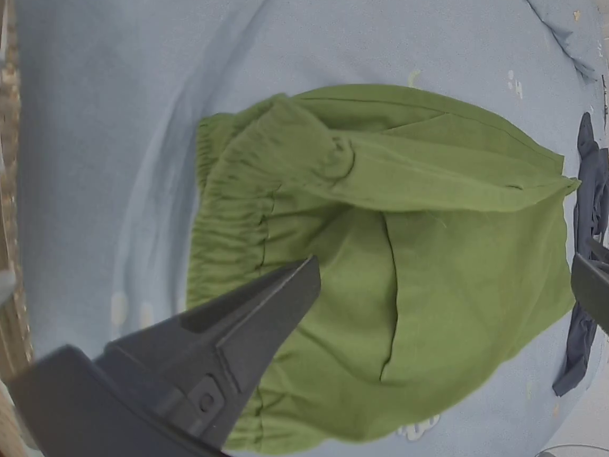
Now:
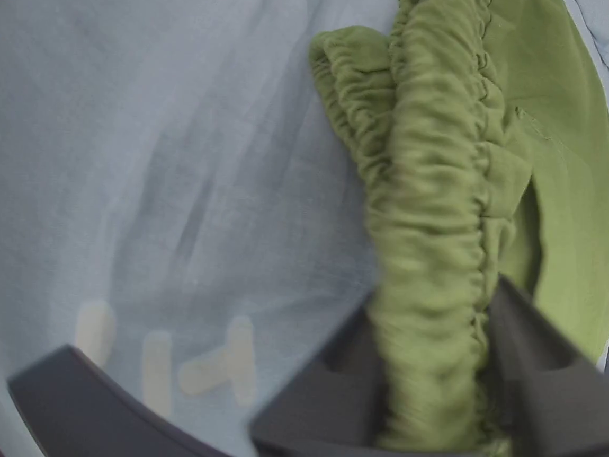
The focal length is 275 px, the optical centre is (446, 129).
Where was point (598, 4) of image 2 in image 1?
out of view
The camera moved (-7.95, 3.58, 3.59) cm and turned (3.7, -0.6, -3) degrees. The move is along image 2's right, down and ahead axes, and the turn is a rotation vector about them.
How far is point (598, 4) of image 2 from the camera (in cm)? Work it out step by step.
Same point in image 1: out of view, so can't triangulate
Depth ~ 50.8 cm
